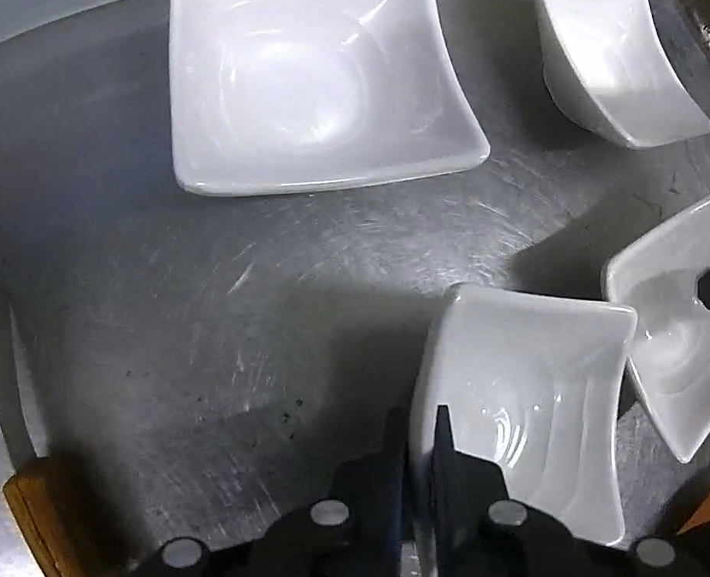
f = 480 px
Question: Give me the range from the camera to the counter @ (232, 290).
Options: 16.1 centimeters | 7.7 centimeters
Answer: 16.1 centimeters

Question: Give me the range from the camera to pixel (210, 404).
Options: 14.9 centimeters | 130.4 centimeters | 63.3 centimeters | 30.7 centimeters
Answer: 14.9 centimeters

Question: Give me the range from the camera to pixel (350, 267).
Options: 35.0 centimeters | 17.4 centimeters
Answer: 17.4 centimeters

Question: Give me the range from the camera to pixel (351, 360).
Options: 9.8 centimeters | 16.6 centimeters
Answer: 16.6 centimeters

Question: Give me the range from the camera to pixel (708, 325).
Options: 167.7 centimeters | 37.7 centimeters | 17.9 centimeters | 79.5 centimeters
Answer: 17.9 centimeters

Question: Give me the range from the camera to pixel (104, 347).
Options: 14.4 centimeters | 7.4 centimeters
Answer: 14.4 centimeters

